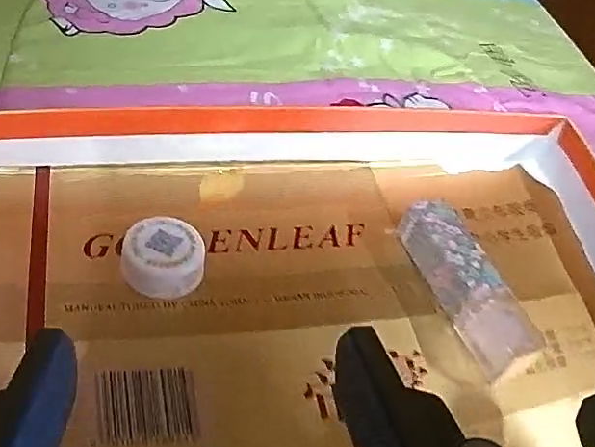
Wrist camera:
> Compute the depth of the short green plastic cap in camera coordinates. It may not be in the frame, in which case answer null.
null
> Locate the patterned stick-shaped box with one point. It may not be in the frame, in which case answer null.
[468, 295]
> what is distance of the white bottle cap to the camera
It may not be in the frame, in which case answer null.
About 8.2 inches.
